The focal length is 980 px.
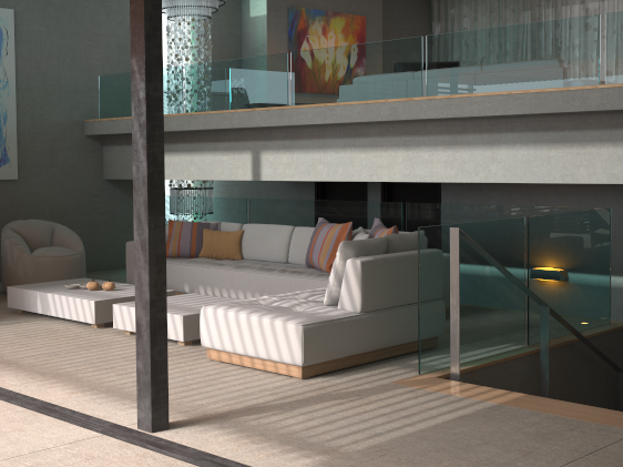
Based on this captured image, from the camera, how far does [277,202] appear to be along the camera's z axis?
1122 cm

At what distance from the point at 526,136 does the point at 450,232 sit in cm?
234

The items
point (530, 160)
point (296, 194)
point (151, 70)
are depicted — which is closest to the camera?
point (151, 70)

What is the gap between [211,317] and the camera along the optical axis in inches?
272

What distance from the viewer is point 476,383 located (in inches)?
273

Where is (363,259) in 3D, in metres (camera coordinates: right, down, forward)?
(0.35, 0.17, 6.82)

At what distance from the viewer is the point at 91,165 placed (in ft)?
40.8

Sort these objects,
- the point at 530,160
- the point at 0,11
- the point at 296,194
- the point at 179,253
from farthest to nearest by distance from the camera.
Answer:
the point at 296,194, the point at 0,11, the point at 179,253, the point at 530,160

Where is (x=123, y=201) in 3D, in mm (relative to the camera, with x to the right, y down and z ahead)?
(-2495, -426, 12847)

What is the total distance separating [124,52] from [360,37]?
4315 mm

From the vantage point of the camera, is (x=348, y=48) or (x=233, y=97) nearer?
(x=348, y=48)

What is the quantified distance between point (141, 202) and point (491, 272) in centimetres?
307

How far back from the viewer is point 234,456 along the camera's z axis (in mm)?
4790

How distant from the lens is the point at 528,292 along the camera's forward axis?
284 inches

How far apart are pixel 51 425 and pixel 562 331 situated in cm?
434

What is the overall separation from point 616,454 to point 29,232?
24.5 feet

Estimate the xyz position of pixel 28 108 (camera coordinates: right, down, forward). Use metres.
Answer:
(-3.46, -1.53, 11.69)

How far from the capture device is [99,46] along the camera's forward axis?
12.4 meters

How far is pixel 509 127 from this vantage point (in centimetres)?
862

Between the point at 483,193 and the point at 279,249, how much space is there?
7.96 feet

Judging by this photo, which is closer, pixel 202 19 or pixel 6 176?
pixel 6 176

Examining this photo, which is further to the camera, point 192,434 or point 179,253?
point 179,253

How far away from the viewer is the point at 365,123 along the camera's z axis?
9.65 meters
